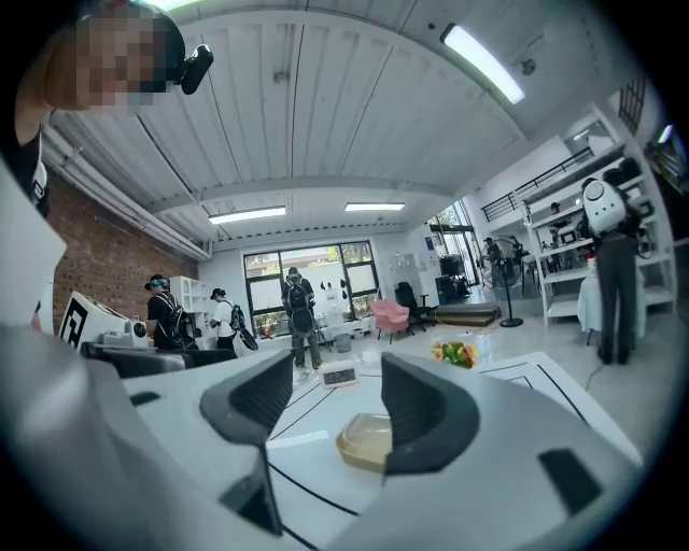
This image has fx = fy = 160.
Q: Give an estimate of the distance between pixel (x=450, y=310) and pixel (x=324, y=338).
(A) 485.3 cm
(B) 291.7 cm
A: (B)
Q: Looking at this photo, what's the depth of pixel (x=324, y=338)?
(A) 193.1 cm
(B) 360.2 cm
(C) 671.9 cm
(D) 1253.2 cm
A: (B)
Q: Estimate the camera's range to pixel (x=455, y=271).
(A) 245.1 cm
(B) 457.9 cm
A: (B)
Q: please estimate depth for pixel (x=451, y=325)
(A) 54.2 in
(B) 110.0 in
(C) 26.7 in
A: (B)
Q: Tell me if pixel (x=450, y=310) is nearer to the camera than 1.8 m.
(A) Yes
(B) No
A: (B)
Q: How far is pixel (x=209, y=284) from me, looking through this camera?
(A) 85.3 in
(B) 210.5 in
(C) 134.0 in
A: (C)
